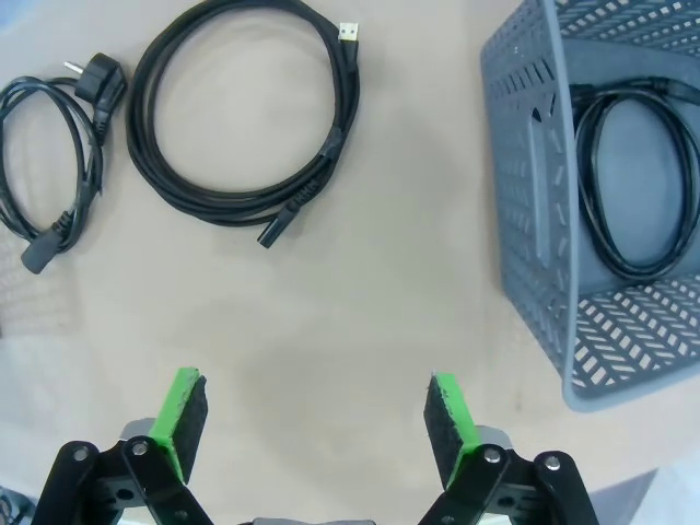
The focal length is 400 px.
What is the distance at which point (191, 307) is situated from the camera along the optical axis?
29.8 centimetres

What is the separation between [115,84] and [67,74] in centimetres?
7.0

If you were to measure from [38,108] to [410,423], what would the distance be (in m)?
0.429

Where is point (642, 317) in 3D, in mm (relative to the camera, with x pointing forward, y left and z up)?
(234, -214, -35)

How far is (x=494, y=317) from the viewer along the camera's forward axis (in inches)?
11.64

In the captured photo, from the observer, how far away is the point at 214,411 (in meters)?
0.329

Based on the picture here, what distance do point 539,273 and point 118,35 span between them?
0.336 meters

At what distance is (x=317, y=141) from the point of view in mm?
259

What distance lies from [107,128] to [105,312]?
15.6 centimetres

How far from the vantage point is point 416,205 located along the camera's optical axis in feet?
0.889

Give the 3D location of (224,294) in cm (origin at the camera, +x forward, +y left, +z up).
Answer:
(29.4, 9.6, -1.9)

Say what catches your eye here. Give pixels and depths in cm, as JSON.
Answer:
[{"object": "big coil", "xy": [140, 121], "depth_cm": 24.7}]

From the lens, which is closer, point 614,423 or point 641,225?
point 641,225

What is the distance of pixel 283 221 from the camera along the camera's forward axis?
257 millimetres

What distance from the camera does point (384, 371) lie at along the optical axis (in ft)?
1.022

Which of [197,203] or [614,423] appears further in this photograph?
[614,423]

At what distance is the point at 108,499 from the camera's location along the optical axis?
0.252 feet

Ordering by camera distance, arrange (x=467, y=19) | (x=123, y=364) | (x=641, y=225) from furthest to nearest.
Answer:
(x=123, y=364)
(x=641, y=225)
(x=467, y=19)
